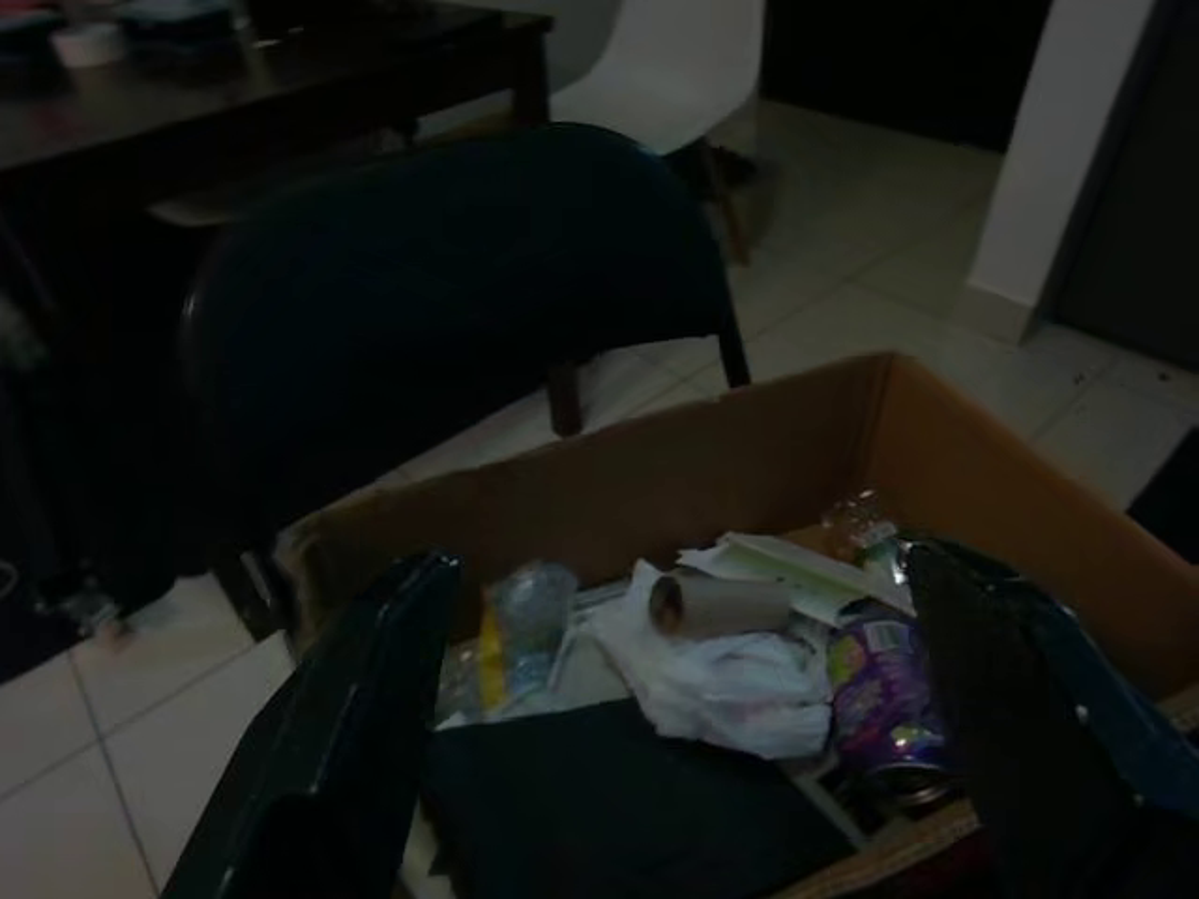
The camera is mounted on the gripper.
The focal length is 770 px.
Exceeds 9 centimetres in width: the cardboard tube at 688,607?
Nope.
